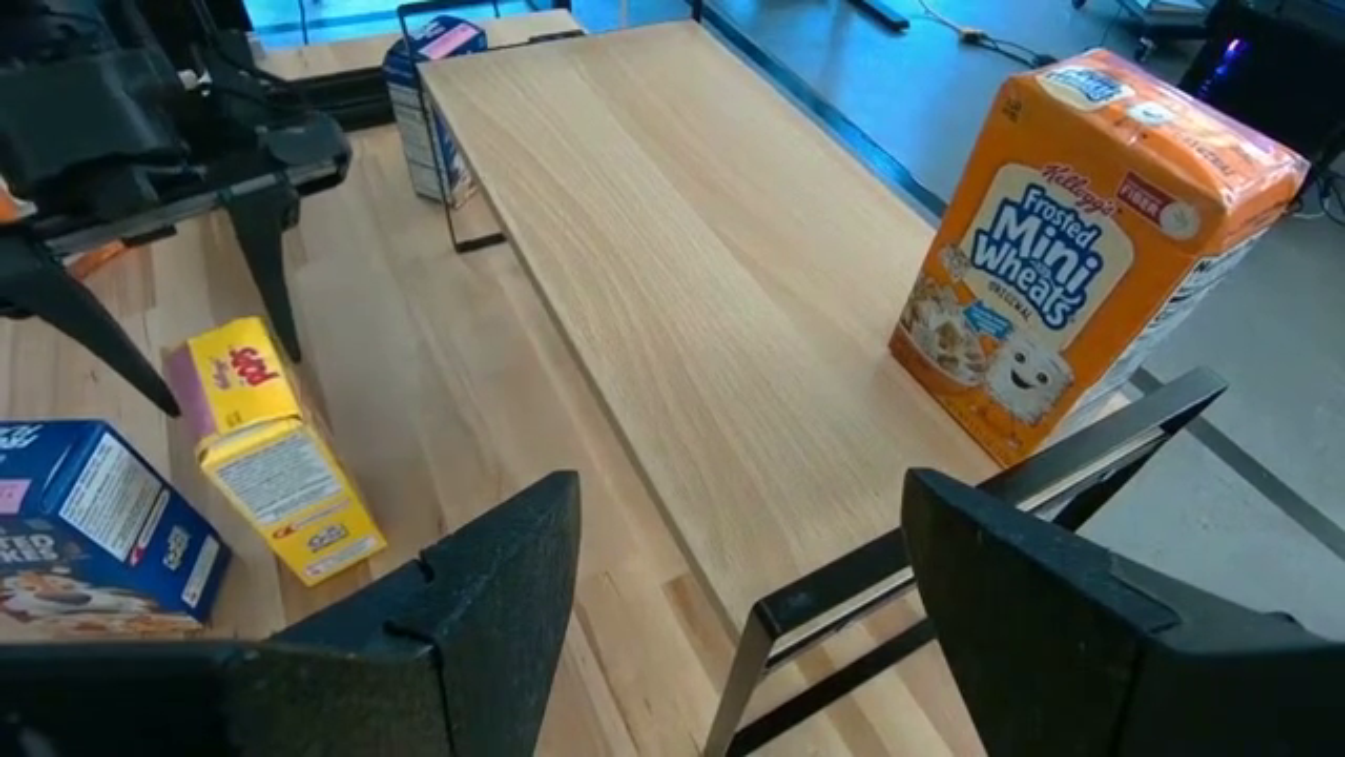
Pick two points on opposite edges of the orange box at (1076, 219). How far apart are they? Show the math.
True size ≈ 12.6 cm
Opposite edges: (922, 382), (1191, 98)
Size in pixels = sqrt((1191 - 922)^2 + (382 - 98)^2) = 391 px
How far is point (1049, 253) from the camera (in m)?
0.208
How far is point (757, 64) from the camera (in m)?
2.634
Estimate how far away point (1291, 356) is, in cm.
178.5
